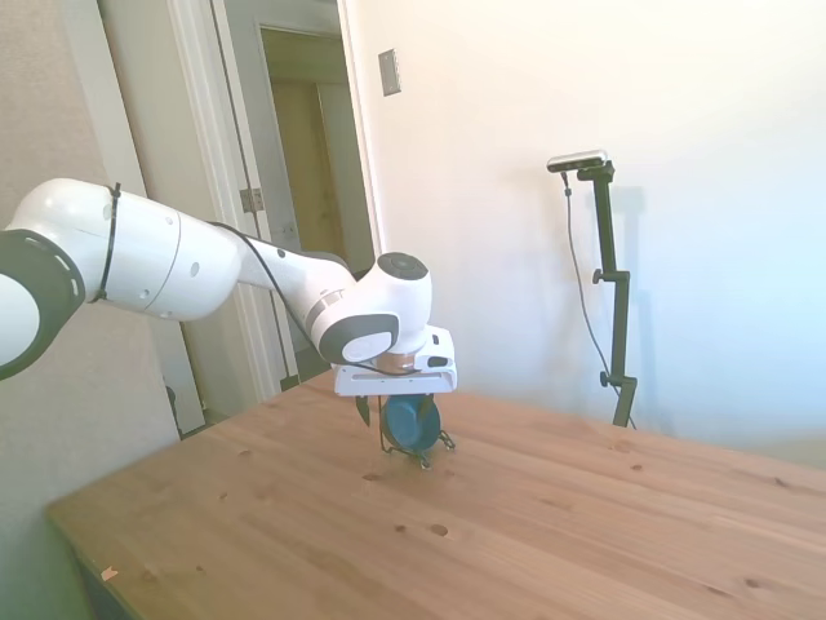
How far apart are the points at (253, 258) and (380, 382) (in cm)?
28.7
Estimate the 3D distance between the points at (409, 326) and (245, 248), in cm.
23.5
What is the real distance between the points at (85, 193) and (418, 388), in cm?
53.4
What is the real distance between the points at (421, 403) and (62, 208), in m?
0.588
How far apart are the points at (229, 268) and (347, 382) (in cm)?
33.3
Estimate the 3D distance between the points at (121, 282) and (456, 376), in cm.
49.8
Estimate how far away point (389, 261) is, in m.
0.674
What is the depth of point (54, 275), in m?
0.377
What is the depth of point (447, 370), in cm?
78.7
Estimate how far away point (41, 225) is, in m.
0.408
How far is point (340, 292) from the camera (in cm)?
67.0
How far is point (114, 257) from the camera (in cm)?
43.7
